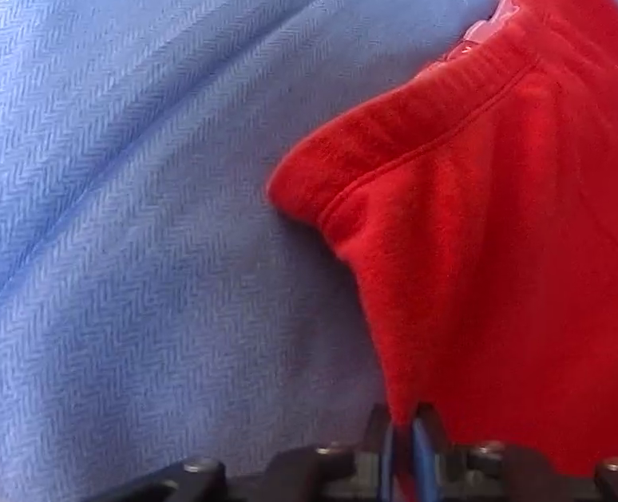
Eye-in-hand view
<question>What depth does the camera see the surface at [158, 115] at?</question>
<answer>18.3cm</answer>
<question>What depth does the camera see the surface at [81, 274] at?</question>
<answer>15.6cm</answer>
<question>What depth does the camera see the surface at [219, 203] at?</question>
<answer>18.4cm</answer>
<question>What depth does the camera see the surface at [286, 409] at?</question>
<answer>17.3cm</answer>
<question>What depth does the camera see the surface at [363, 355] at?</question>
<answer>19.1cm</answer>
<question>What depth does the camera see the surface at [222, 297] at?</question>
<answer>17.5cm</answer>
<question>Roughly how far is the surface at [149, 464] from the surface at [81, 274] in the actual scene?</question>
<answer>5.4cm</answer>
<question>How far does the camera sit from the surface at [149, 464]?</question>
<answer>15.0cm</answer>
